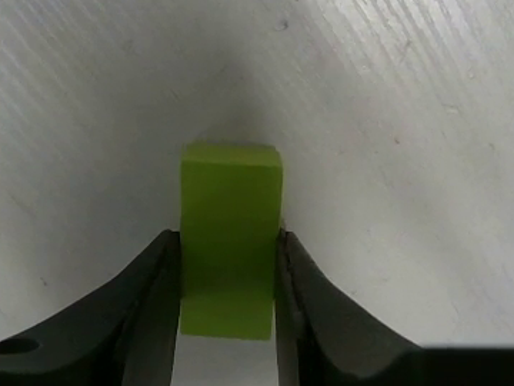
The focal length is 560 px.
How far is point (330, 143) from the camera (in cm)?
14.3
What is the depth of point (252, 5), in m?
0.13
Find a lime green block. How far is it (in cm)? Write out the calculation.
Location: (229, 232)
Edges: (226, 338), (233, 145)
Size in the image = sqrt((233 - 226)^2 + (338 - 145)^2) = 193 px
Physical size ≈ 5.2 cm
Depth = focal length * physical size / size in the image = 560 * 5.2 / 193 = 15.1 cm
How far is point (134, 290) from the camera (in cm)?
10.1
